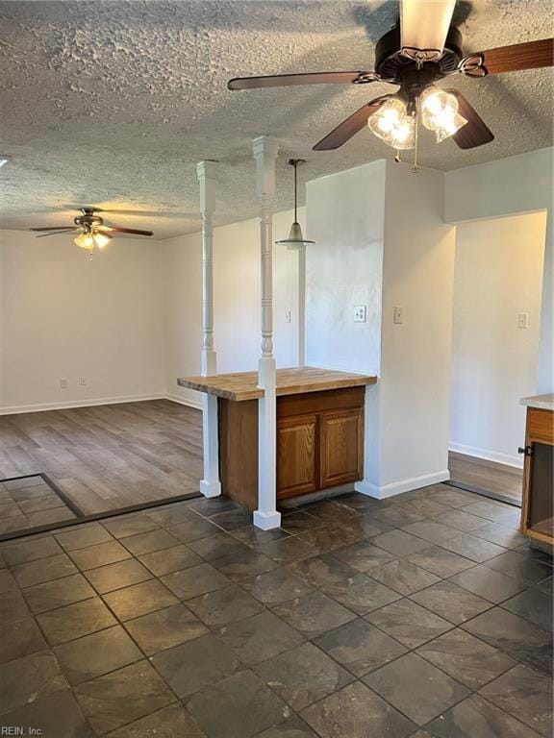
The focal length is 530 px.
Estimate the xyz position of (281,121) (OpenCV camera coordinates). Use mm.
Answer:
(22, -1261, 2701)

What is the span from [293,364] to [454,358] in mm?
1530

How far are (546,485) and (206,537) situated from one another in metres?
1.94

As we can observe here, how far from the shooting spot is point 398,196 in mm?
3559

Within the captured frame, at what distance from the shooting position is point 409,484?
3859 millimetres

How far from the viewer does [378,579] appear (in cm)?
261

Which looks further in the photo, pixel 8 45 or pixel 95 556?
pixel 95 556

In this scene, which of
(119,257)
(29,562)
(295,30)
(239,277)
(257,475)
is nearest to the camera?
(295,30)

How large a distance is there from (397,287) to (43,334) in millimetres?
5088

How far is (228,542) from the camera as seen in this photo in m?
3.03

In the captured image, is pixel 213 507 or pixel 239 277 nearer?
pixel 213 507

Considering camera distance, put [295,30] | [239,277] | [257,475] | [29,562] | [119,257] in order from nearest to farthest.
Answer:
[295,30] < [29,562] < [257,475] < [239,277] < [119,257]

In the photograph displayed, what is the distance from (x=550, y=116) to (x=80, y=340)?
6134 millimetres

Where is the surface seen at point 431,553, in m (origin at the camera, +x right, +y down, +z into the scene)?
(0.84, 1.00, 2.88)

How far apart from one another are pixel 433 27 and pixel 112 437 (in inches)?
193

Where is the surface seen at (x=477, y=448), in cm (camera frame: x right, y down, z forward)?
(177, 70, 469)

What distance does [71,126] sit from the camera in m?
2.77

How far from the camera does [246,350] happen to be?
19.7ft

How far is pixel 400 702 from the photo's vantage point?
1803mm

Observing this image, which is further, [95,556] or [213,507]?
[213,507]

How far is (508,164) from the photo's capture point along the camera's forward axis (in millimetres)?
3400

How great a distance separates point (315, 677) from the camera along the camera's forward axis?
193cm

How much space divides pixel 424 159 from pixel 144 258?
16.5ft
